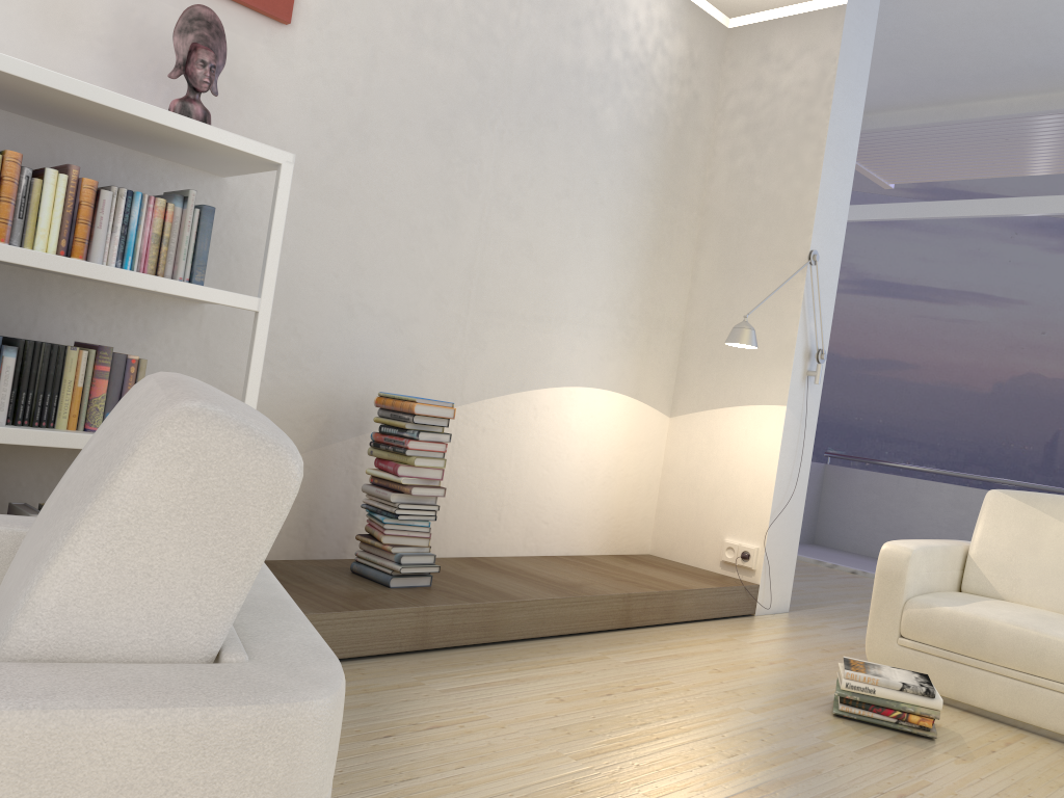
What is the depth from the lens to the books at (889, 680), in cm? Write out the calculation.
Opposite edges: (843, 667), (934, 687)
Real size parallel to the image plane ~ 32.4 cm
Size in pixels = sqrt((934 - 843)**2 + (687 - 667)**2) = 93 px
Focal length ~ 920 px
Depth = focal length * real size / size in pixels = 920 * 32.4 / 93 = 320.5 cm
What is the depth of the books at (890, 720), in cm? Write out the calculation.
Opposite edges: (834, 705), (935, 729)
Real size parallel to the image plane ~ 36.2 cm
Size in pixels = sqrt((935 - 834)**2 + (729 - 705)**2) = 104 px
Depth = focal length * real size / size in pixels = 920 * 36.2 / 104 = 320.2 cm
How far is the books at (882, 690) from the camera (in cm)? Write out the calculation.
Opposite edges: (839, 675), (942, 701)
Real size parallel to the image plane ~ 37.1 cm
Size in pixels = sqrt((942 - 839)**2 + (701 - 675)**2) = 106 px
Depth = focal length * real size / size in pixels = 920 * 37.1 / 106 = 322.0 cm
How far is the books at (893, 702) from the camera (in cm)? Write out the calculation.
Opposite edges: (835, 687), (939, 718)
Real size parallel to the image plane ~ 37.5 cm
Size in pixels = sqrt((939 - 835)**2 + (718 - 687)**2) = 109 px
Depth = focal length * real size / size in pixels = 920 * 37.5 / 109 = 316.5 cm
